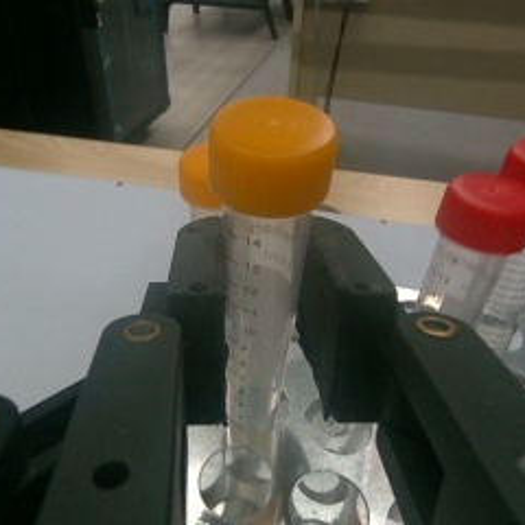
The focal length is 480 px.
The physical width of the orange cap near (x=274, y=134) comes out to 1.9 centimetres.
The distance from the camera to the orange cap near (x=274, y=134) comes out to 7.1 centimetres.
